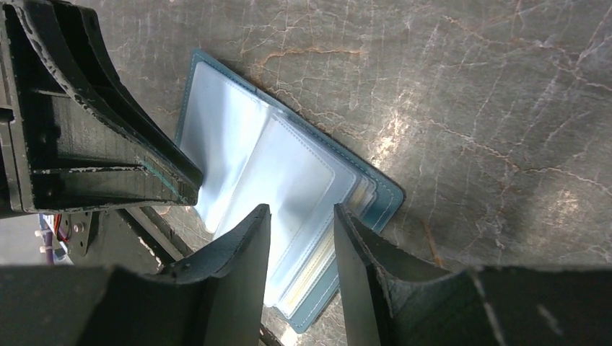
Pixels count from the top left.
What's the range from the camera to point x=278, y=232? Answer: 17.8 centimetres
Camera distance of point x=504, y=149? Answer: 11.9 centimetres
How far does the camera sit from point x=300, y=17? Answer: 16.5 centimetres
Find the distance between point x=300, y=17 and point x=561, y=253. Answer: 15.6 centimetres
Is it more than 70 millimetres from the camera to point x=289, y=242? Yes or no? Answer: Yes
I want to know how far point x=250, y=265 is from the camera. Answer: 8.9 centimetres
